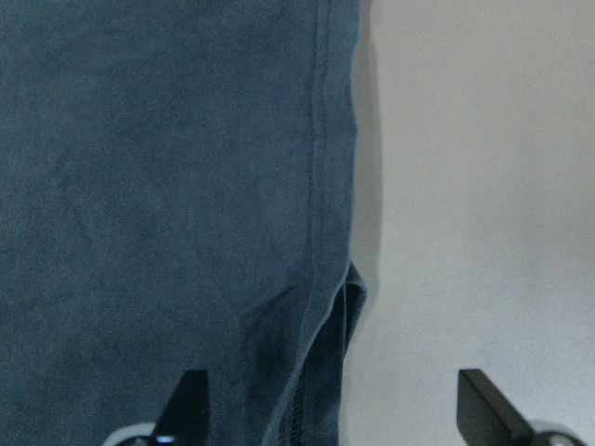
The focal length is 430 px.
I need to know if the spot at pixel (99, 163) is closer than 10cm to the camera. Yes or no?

No.

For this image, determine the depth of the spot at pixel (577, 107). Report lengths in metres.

~0.23m.

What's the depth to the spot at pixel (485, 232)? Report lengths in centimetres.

~21cm.

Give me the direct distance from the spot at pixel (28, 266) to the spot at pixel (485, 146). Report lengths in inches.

~9in.

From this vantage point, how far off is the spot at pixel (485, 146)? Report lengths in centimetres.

~22cm.

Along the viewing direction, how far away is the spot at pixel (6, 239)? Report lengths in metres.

~0.20m.

